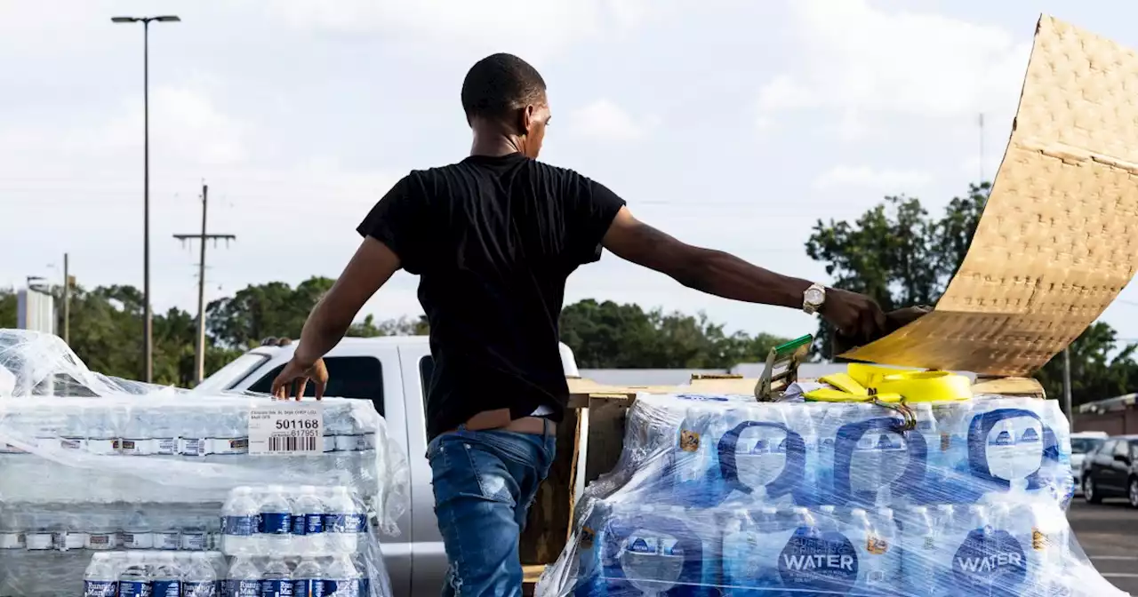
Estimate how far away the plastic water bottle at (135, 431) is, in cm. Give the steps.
Endpoints: (136, 406), (136, 455)
True size ≈ 18.1 cm
Size in pixels = 455 − 406 = 49 px
Focal length ≈ 1330 px
Depth = focal length × true size / size in pixels = 1330 × 18.1 / 49 = 491.3 cm
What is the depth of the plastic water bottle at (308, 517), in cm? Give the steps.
Endpoints: (308, 485), (308, 556)
True size ≈ 23.7 cm
Size in pixels = 556 − 485 = 71 px
Depth = focal length × true size / size in pixels = 1330 × 23.7 / 71 = 444.0 cm
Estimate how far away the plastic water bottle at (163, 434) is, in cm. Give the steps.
Endpoints: (164, 409), (164, 455)
True size ≈ 17.1 cm
Size in pixels = 455 − 409 = 46 px
Depth = focal length × true size / size in pixels = 1330 × 17.1 / 46 = 494.4 cm
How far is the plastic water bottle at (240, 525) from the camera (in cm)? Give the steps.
Endpoints: (238, 486), (238, 553)
True size ≈ 22.1 cm
Size in pixels = 553 − 486 = 67 px
Depth = focal length × true size / size in pixels = 1330 × 22.1 / 67 = 438.7 cm
